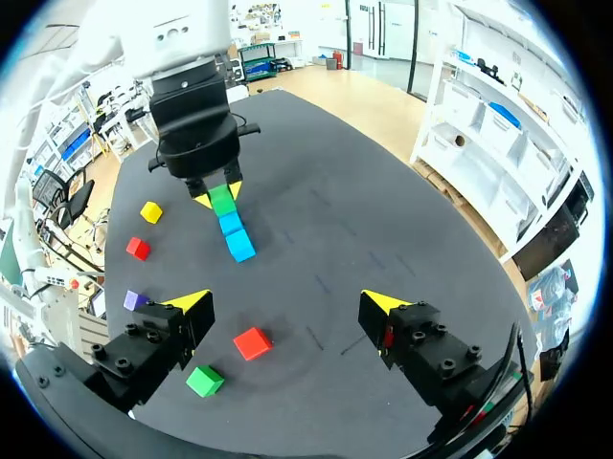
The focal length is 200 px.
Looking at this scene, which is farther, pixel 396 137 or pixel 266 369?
pixel 396 137

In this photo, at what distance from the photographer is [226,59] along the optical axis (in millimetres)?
1957

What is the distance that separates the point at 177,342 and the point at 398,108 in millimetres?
2939

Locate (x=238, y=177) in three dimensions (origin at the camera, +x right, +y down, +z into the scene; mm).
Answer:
(-73, -61, 260)

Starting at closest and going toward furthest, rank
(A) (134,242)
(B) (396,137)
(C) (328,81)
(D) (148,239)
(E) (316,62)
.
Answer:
1. (A) (134,242)
2. (D) (148,239)
3. (B) (396,137)
4. (C) (328,81)
5. (E) (316,62)

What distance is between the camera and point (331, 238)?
0.961ft

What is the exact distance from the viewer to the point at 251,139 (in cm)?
46.6

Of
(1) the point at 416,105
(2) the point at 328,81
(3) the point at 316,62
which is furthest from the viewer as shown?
(3) the point at 316,62

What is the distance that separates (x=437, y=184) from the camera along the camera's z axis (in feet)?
4.087

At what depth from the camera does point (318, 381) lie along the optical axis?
0.183m

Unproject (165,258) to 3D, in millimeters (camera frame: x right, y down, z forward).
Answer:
(-219, 61, 293)

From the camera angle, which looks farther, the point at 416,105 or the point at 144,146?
the point at 416,105

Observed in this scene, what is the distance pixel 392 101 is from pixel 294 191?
2848 mm

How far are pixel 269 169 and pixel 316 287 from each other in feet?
0.809

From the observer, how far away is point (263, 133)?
0.476 meters

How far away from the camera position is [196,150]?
126mm

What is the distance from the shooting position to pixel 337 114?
2.001 m

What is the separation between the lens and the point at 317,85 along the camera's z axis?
8.659ft

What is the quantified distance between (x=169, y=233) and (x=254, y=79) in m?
3.991

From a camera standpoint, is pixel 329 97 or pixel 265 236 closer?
pixel 265 236

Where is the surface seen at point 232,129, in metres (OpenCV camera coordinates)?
(-0.047, -0.071, 0.138)

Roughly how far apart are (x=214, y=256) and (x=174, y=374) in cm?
19.6

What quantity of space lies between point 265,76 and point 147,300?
414.8cm
